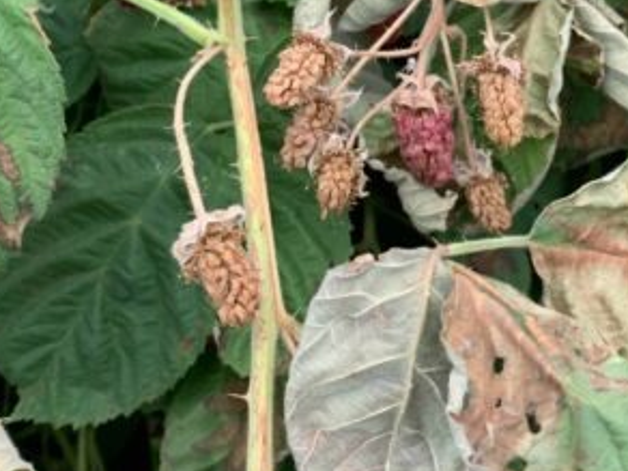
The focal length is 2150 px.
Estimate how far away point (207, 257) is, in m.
0.413
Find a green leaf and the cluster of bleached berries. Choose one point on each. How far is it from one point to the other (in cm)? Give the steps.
Green leaf: at (102, 282), depth ≈ 49.1 cm
Cluster of bleached berries: at (409, 130), depth ≈ 44.4 cm
Offset in the image plane ≈ 8.0 cm
Depth offset = 49.1 − 44.4 = 4.7 cm
Total distance = √(offset in the image plane² + depth offset²) = √(8.0² + 4.7²) = 9.3 cm
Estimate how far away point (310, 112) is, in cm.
44.2
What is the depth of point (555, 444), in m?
0.427
